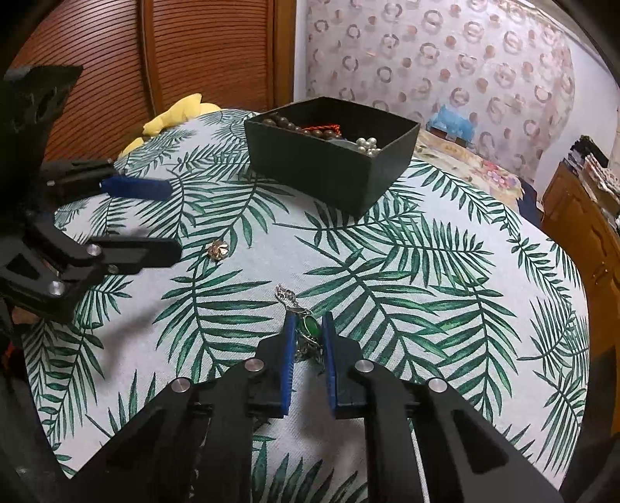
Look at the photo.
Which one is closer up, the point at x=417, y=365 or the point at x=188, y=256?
point at x=417, y=365
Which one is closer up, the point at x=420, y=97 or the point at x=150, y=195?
point at x=150, y=195
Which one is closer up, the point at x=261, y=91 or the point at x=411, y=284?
point at x=411, y=284
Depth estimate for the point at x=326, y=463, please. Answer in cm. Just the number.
8.4
